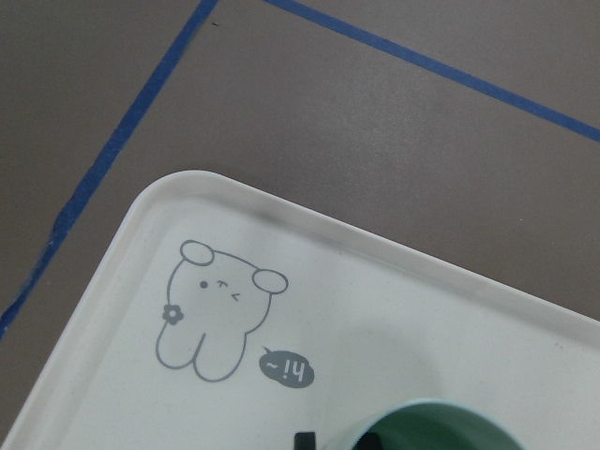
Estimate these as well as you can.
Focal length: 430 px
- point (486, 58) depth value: 0.300 m
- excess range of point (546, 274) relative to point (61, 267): 0.034 m
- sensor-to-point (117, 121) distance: 0.251 m
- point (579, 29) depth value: 0.321 m
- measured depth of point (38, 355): 0.208 m
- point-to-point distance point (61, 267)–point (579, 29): 0.384 m
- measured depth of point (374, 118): 0.273 m
